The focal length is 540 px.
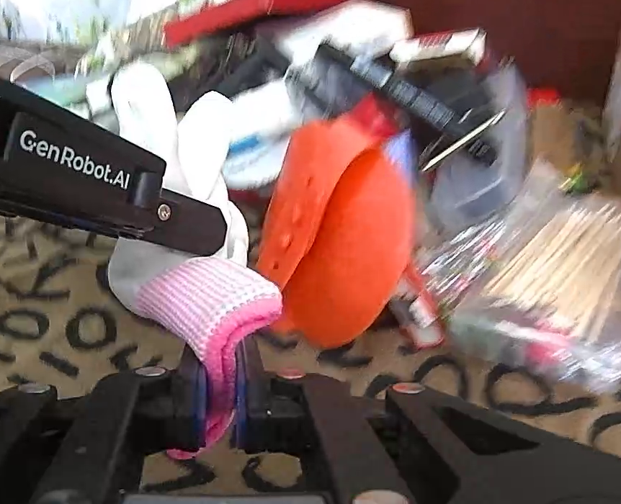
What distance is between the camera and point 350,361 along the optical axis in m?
0.228

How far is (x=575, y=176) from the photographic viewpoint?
0.868 ft

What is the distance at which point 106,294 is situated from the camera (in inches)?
9.86

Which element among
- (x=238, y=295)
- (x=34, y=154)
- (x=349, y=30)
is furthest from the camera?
(x=349, y=30)

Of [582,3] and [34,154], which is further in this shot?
[582,3]

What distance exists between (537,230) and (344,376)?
10.5 cm

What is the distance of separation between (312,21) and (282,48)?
0.251ft

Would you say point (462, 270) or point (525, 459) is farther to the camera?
point (462, 270)

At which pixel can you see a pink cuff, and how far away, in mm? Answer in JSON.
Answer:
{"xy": [204, 306], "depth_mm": 124}

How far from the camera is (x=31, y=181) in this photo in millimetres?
93

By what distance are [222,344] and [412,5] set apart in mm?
378

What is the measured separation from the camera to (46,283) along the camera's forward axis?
0.254 meters

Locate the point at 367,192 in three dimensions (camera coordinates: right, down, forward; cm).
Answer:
(2.2, -2.3, 20.6)

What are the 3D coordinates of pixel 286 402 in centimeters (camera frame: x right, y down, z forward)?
(-0.4, 2.8, 9.6)

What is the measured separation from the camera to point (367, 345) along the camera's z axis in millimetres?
234

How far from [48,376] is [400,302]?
15.5 centimetres

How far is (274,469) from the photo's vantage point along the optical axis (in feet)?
0.615

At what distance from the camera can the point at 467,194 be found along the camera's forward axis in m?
0.236
